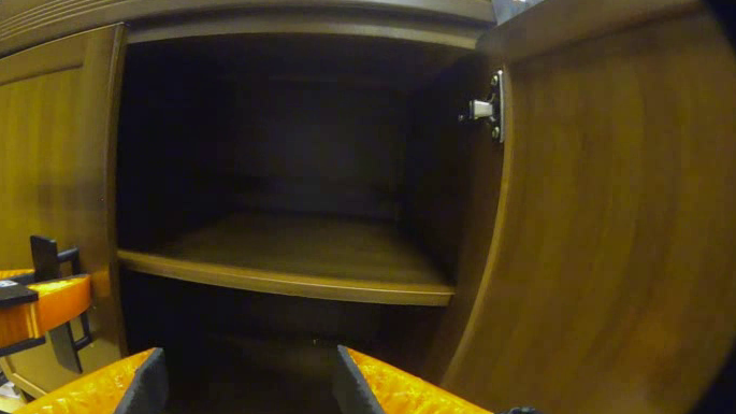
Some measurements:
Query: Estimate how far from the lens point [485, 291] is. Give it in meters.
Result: Estimated at 0.224 m.
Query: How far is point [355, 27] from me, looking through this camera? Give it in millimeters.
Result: 208 mm.
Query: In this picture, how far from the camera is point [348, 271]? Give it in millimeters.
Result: Its depth is about 289 mm.
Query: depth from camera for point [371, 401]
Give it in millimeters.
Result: Close to 101 mm.
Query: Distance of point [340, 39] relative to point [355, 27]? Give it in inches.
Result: roughly 0.9 in
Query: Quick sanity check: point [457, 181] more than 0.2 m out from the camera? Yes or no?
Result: yes
